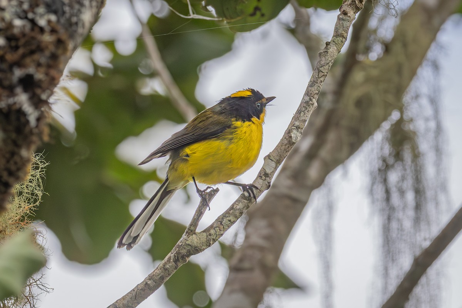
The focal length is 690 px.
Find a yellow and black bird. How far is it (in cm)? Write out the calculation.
Location: (206, 153)
Edge pixels: (117, 243), (272, 96)
Size in the image = sqrt((272 - 117)^2 + (243 - 96)^2) = 214 px
True size ≈ 12.5 cm
Depth = focal length * true size / size in the image = 690 * 12.5 / 214 = 40.3 cm
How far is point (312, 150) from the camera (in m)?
0.586
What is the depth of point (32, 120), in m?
0.238
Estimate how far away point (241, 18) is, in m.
0.354
